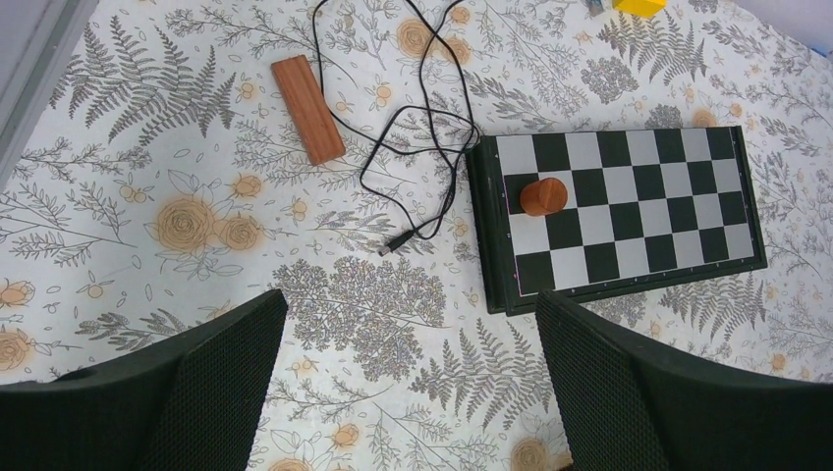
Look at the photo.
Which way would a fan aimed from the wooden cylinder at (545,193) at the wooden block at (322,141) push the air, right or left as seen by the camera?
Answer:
left
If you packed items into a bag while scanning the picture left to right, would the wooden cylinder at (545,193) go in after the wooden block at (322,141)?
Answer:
yes
